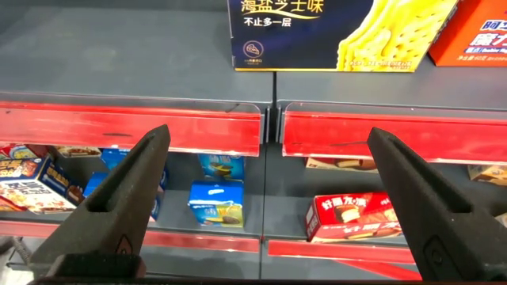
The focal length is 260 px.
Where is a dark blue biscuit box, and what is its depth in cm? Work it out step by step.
Location: (215, 198)
Edges: (188, 204), (242, 204)
Apparent size = 242 - 188 = 54 px
True size ≈ 9.7 cm
Depth = focal length × true size / apparent size = 260 × 9.7 / 54 = 46.7 cm
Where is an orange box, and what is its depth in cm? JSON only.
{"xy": [470, 43], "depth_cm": 21.5}
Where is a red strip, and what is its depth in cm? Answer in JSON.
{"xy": [18, 229], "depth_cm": 58.9}
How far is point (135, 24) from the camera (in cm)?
28.4
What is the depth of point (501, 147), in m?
0.21
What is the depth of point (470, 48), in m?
0.22
